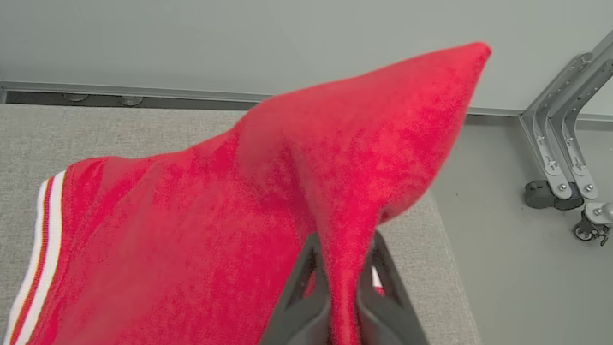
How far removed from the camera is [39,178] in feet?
0.913

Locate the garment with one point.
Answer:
(174,289)

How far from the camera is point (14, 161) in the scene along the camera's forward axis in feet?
0.929

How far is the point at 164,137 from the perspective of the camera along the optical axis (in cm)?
32.1

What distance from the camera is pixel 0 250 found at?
0.247m

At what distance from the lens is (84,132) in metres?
0.311
